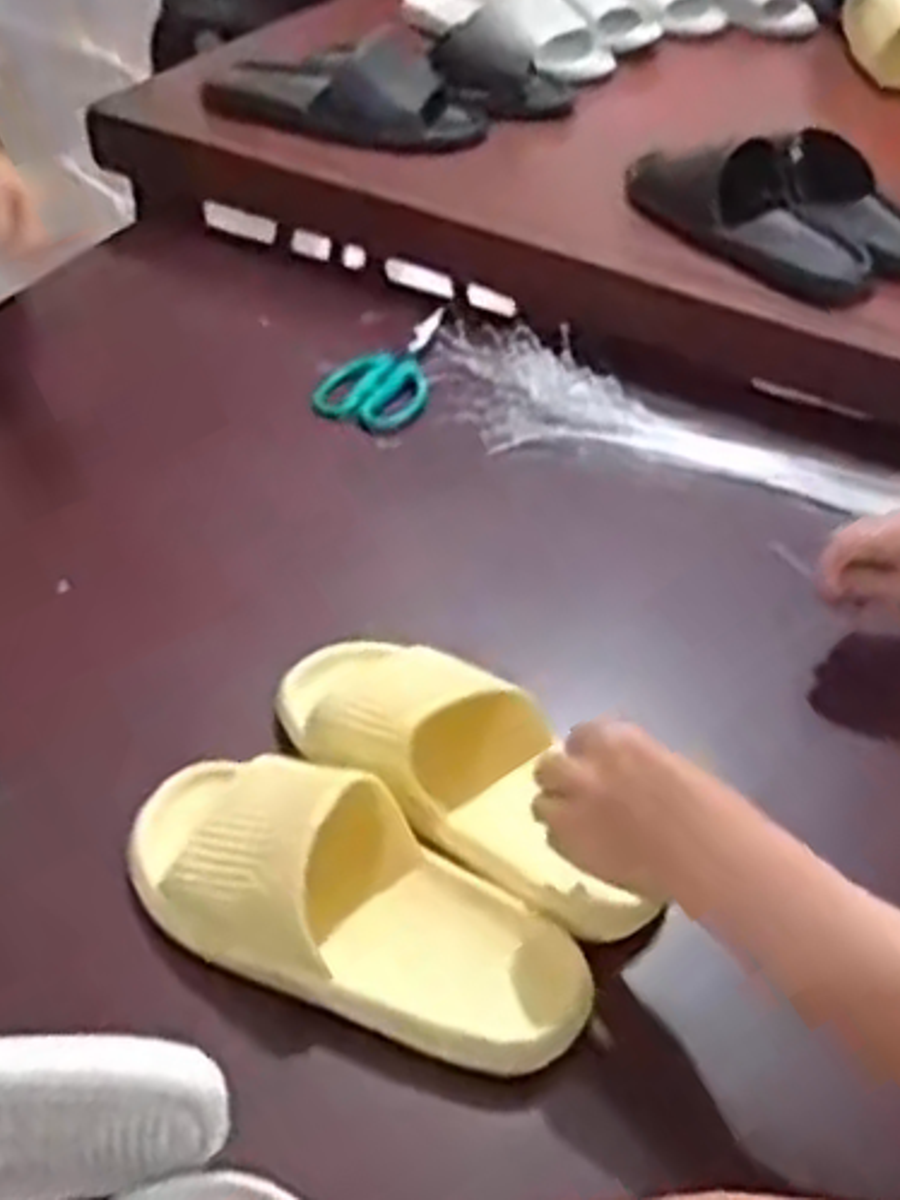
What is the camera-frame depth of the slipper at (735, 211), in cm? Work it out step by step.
Opposite edges: (635, 161), (874, 288)
Real size across the line of sight ≈ 23.8 cm
Size in the image = √((874 − 635)² + (288 − 161)²) = 271 px
Focal length ≈ 1390 px
Distance = focal length × real size ÷ size in the image = 1390 × 23.8 ÷ 271 = 122.1 cm
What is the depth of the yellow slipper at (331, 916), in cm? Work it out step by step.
Opposite edges: (136, 813), (593, 1007)
Real size across the line of sight ≈ 25.5 cm
Size in the image = √((593 − 136)² + (1007 − 813)²) = 496 px
Distance = focal length × real size ÷ size in the image = 1390 × 25.5 ÷ 496 = 71.5 cm
